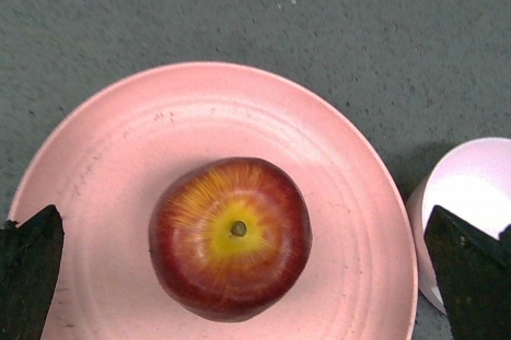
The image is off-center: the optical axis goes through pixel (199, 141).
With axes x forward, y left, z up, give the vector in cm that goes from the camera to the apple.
(19.3, -1.4, -3.9)
